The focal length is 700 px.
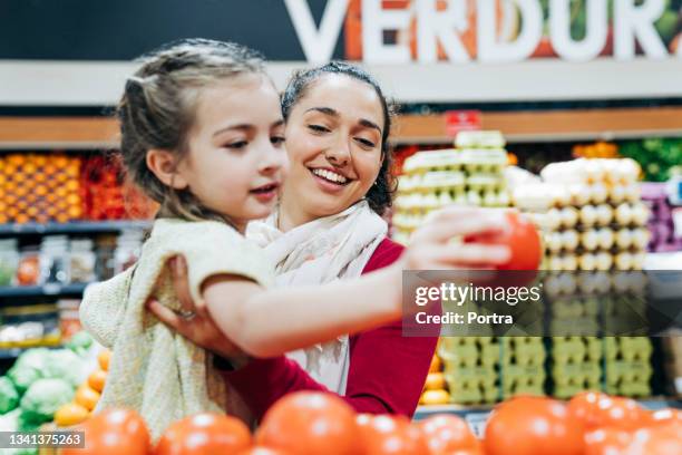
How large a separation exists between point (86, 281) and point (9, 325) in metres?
0.75

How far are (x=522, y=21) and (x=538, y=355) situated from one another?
110 inches

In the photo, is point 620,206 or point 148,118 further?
point 620,206

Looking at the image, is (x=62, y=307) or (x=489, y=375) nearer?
(x=489, y=375)

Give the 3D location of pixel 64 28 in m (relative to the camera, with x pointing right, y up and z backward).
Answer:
(-2.11, 1.52, -5.33)

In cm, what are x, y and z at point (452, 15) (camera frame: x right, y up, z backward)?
(86, 162, -535)

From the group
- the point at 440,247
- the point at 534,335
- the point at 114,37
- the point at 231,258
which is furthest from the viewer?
the point at 114,37

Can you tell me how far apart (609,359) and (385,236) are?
281 centimetres

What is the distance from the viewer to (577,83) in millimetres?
5879

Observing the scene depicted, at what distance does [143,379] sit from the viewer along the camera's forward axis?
43.4 inches

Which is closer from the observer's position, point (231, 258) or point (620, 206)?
point (231, 258)

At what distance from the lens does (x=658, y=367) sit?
4.02m

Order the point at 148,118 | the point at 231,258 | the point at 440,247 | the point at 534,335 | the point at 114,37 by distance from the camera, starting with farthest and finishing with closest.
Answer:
the point at 114,37, the point at 534,335, the point at 148,118, the point at 231,258, the point at 440,247

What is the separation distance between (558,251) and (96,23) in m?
3.76

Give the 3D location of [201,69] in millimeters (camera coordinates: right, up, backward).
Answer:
(-222, 250, -1108)

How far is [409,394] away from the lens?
55.4 inches

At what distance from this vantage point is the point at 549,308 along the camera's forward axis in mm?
3920

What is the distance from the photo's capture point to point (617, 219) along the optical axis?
3.91 meters

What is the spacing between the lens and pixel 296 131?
1.66 m

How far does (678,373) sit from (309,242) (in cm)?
289

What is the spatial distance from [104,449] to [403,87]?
5.19 m

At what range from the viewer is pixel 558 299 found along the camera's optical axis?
3930 mm

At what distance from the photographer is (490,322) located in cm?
118
